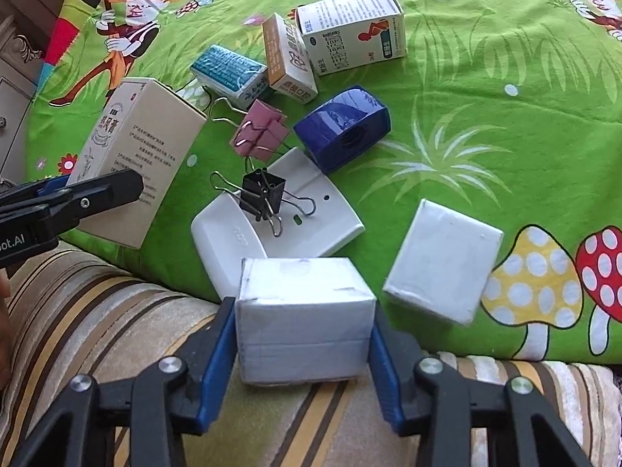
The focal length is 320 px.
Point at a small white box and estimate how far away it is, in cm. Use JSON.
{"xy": [304, 312], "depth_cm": 9.6}
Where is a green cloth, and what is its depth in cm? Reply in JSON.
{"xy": [476, 107], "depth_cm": 17.0}
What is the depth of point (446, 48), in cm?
19.0
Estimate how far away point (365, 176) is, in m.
0.178
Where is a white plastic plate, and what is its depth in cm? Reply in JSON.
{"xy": [323, 210], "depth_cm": 17.6}
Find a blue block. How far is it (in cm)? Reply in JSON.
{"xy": [341, 127], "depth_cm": 16.3}
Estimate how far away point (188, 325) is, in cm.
14.3
